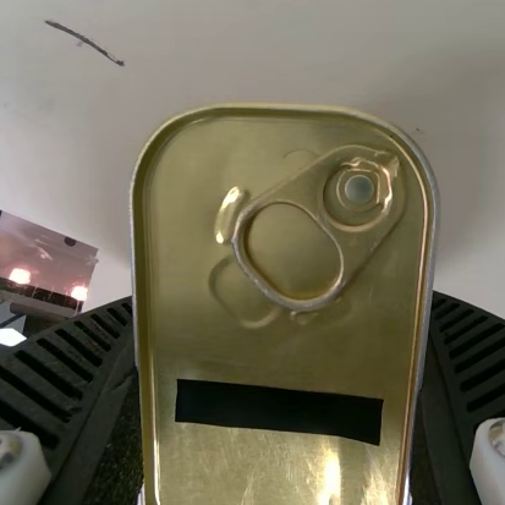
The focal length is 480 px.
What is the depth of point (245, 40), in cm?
13.9
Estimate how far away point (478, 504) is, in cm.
6.5
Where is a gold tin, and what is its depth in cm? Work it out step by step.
Pixel: (291, 341)
Opposite edges: (136, 333), (427, 333)
Size in pixels = 427 − 136 = 291 px
Actual size ≈ 5.7 cm
Distance = focal length × actual size / size in pixels = 480 × 5.7 / 291 = 9.4 cm
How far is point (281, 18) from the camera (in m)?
0.137
